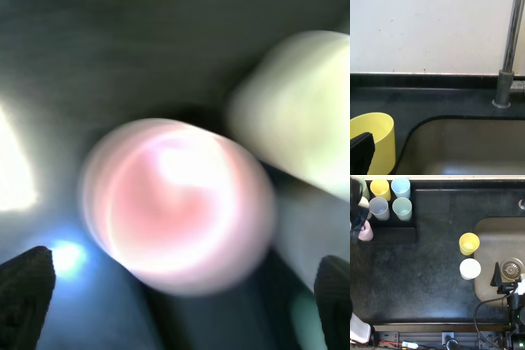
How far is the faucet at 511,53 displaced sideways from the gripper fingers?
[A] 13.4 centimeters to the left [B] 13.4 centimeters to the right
B

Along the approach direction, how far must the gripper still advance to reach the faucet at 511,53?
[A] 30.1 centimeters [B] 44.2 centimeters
A

